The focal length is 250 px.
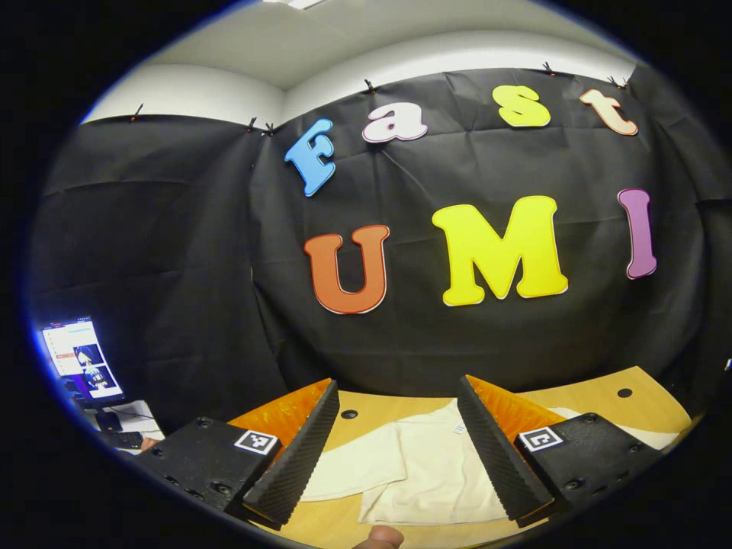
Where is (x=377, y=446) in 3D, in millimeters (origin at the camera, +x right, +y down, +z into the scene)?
(7, 458, 441)

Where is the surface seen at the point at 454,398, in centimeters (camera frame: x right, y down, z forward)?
(25.5, 42.6, 61.0)

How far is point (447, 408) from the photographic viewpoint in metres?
0.558

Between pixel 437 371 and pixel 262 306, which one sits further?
pixel 262 306

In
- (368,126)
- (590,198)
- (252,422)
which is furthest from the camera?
(368,126)

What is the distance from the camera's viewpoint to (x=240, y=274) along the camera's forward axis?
90.6 cm

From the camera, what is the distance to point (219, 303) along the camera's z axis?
0.832m

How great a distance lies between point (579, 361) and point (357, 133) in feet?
3.858

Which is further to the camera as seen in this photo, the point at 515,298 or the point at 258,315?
the point at 258,315

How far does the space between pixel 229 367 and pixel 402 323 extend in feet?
2.372

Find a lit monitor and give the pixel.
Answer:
(79, 357)

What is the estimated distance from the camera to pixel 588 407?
34.0cm

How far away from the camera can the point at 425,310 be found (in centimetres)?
66.7

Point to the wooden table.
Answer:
(601,396)

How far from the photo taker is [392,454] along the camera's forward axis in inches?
15.86

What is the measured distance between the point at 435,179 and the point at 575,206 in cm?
43.0

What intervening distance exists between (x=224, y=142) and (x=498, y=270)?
1.320 metres

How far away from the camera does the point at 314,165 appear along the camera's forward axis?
0.863m

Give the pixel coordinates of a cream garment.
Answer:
(418,472)

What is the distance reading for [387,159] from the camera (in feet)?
2.398
